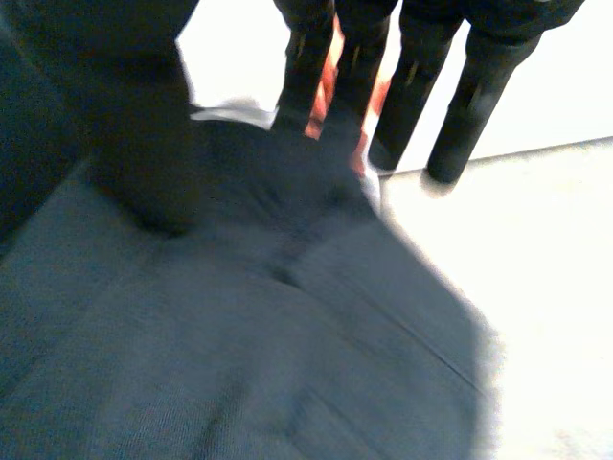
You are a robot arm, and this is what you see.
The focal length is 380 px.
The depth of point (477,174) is 0.806 m.
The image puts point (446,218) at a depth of 0.766 m.
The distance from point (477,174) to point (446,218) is 0.130 m.
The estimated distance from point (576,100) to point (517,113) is 0.103 m.
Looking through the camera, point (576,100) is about 0.750 m away.
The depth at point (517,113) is 0.802 m.
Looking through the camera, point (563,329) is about 0.567 m away.
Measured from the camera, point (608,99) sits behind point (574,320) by 0.163 m.
